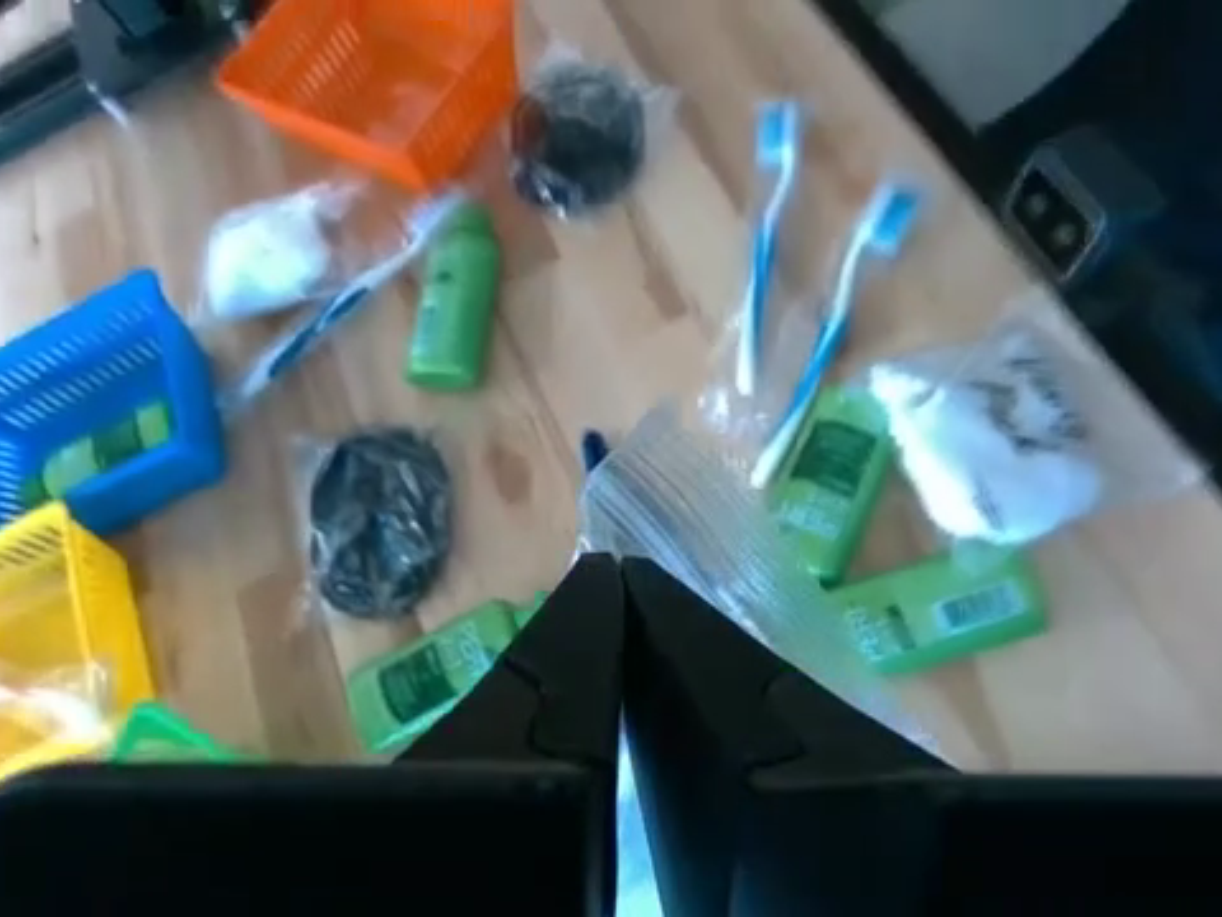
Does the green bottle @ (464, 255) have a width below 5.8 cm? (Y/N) Y.
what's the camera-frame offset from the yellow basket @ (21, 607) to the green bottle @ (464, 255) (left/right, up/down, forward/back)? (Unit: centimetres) right: 23.2 / up: 18.2 / back: 0.0
